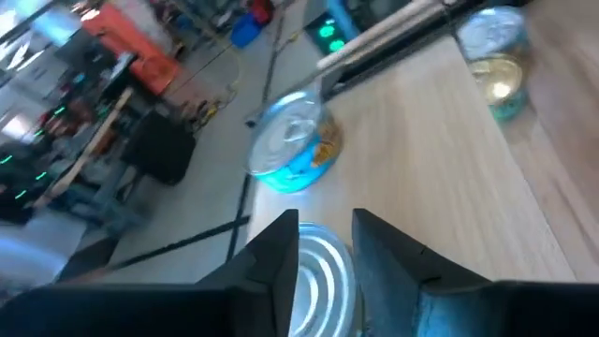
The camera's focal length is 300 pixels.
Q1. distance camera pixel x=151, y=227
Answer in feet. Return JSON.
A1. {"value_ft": 9.4}

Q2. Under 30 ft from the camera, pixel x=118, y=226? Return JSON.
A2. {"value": true}

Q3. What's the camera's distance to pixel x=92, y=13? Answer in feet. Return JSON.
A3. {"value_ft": 12.1}

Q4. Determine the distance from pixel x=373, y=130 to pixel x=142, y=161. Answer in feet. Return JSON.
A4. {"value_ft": 10.0}

